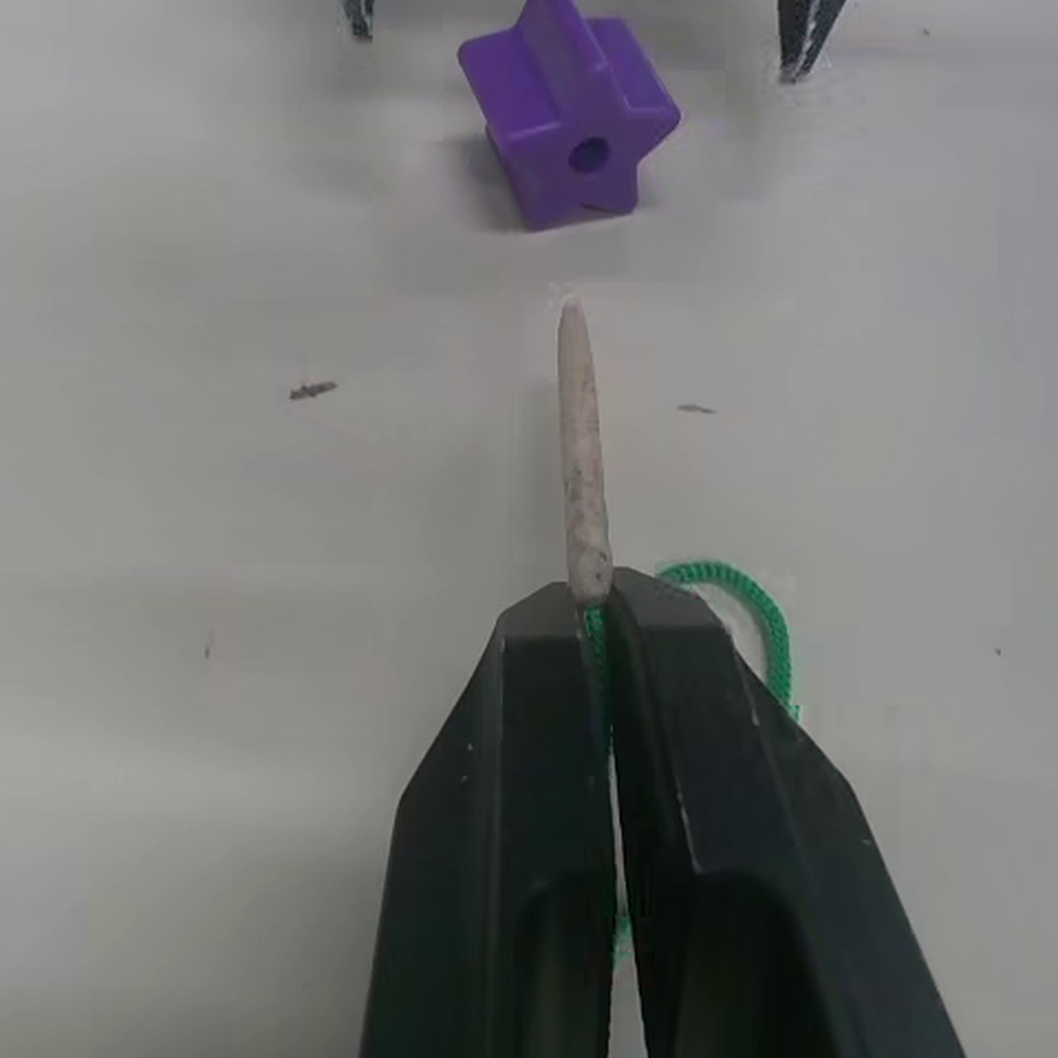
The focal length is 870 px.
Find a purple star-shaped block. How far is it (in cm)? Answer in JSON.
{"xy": [574, 100], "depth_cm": 13.7}
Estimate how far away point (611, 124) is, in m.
0.139
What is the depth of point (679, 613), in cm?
7.8
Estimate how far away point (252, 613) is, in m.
0.122
